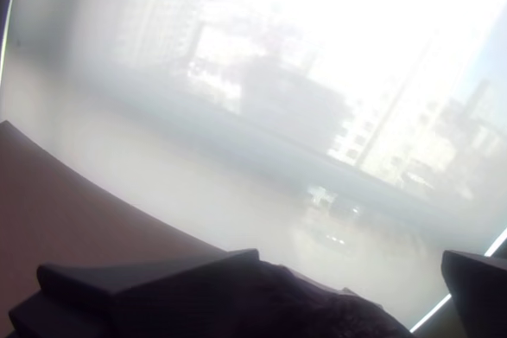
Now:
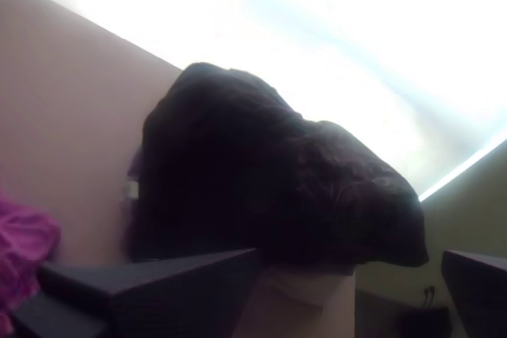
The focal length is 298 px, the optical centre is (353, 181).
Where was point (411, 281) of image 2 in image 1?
out of view
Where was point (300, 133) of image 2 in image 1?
[313, 321]
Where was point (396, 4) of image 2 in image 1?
[380, 146]
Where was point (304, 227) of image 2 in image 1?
out of view
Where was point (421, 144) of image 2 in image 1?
[430, 261]
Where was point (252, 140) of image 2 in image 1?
[276, 336]
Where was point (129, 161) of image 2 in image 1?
hidden
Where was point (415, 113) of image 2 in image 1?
[419, 237]
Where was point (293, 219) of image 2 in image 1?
out of view
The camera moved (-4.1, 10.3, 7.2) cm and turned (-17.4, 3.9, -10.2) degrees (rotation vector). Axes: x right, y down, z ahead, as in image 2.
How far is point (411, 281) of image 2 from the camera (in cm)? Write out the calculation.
Same point in image 1: out of view, so can't triangulate
Depth by eye: about 133.7 cm
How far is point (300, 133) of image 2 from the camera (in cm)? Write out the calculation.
Same point in image 1: (313, 321)
Lens distortion: too large to triangulate
Depth by eye: about 30.1 cm
